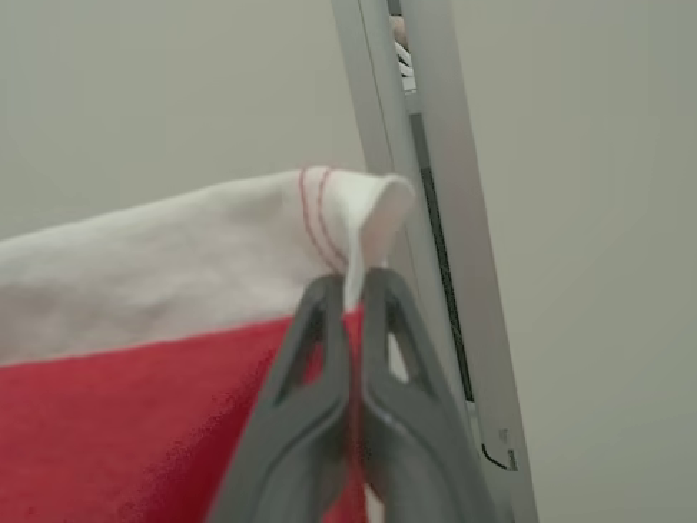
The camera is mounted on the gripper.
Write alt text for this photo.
A grey gripper pinches the edge of a red and white cloth in front of pale panels.
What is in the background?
Pale panels with grey frames and a narrow gap
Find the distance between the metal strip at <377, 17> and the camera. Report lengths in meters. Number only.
0.477
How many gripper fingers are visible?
Two gripper fingers are visible.
